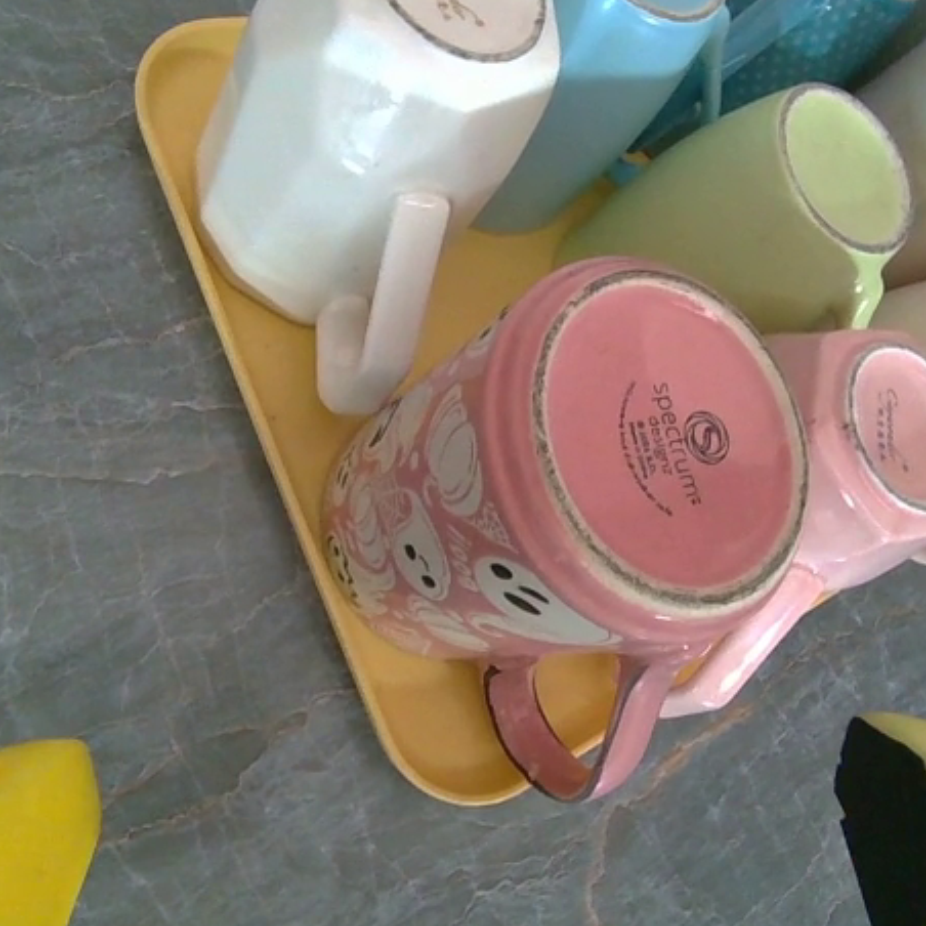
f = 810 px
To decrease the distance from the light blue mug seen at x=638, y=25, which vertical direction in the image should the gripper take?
Up.
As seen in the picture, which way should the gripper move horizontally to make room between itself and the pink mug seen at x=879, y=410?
Left.
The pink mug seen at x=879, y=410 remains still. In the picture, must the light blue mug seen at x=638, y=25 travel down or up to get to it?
Down.
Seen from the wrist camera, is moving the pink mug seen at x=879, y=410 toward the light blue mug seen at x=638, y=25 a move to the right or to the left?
Left.
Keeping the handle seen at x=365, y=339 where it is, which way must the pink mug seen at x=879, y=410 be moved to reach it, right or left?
Left.
